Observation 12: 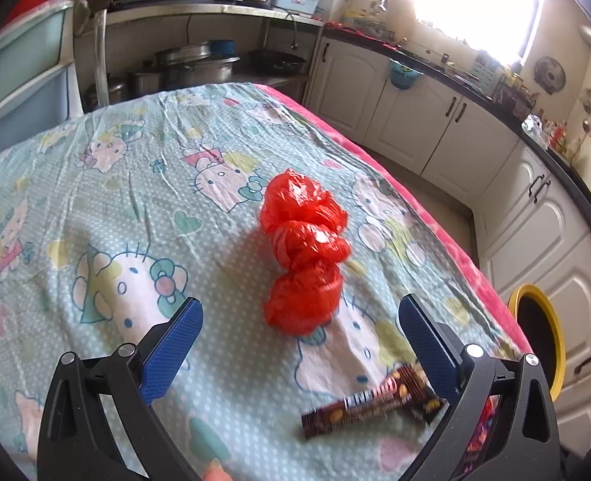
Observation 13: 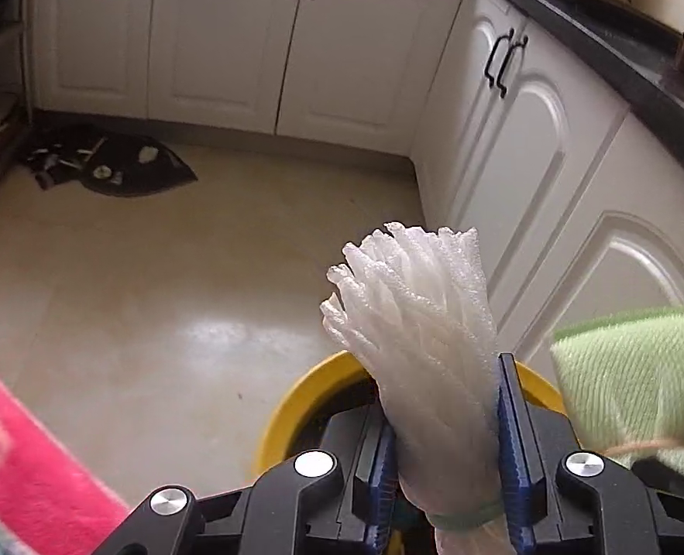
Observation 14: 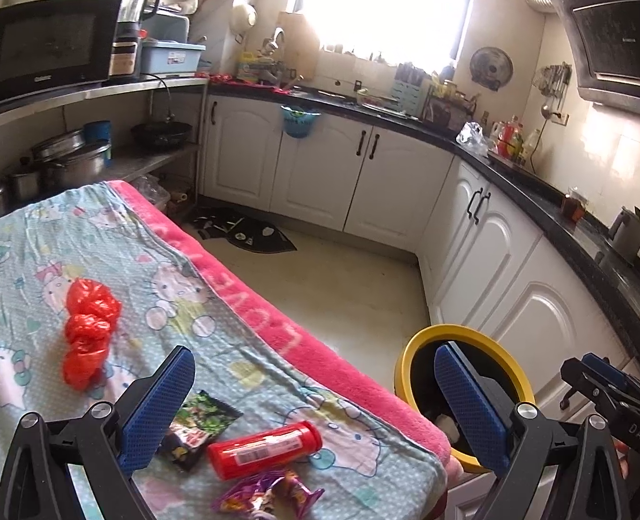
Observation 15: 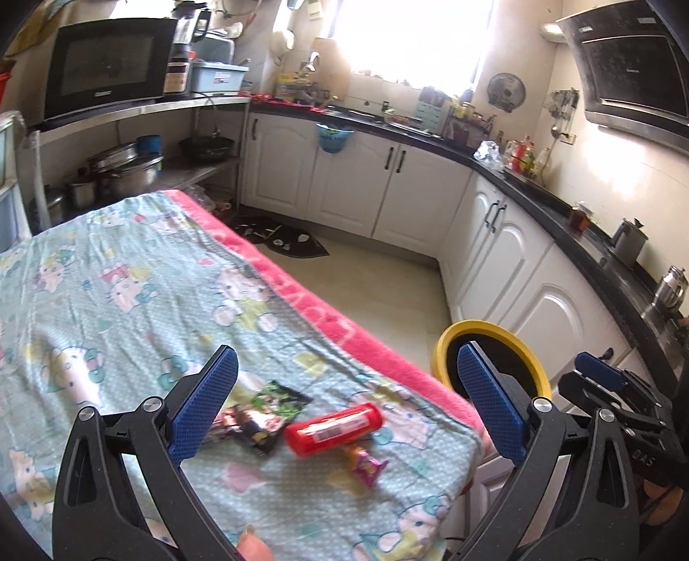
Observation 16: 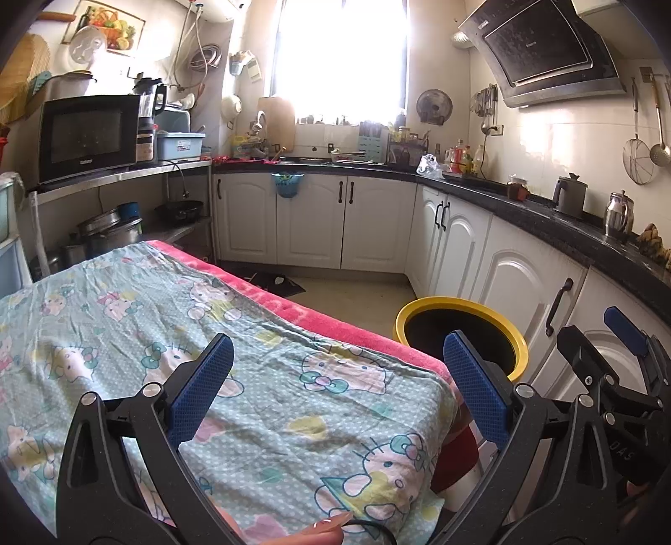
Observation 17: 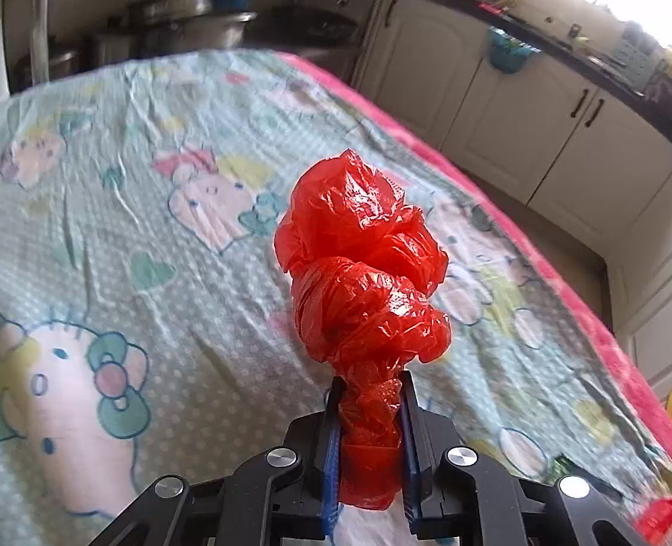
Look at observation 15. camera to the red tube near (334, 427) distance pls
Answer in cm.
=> 20.9 cm, roughly.
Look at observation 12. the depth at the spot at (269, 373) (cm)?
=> About 13.9 cm from the camera.
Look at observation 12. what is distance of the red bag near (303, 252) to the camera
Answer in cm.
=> 14.7 cm from the camera.
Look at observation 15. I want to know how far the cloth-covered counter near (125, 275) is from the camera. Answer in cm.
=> It's 30.8 cm away.
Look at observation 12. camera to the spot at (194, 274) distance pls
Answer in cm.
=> The spot at (194, 274) sits about 16.9 cm away.
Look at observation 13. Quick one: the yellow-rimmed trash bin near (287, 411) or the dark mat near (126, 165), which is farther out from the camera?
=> Probably the dark mat.
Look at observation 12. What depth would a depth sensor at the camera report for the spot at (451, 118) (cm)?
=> Around 97.5 cm.
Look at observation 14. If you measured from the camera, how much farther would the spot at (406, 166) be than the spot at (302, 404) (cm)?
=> My estimate is 106.7 cm.
